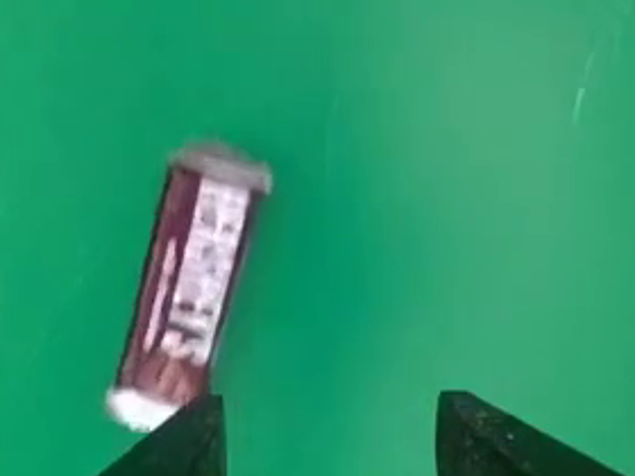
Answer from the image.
Operator: What's the real length of the lone dark brown mini bar at [187, 286], longest dimension? (Unit: centimetres)
Robot: 7.6 cm.
Operator: narrower than 4 cm, the lone dark brown mini bar at [187, 286]?
Robot: Yes.
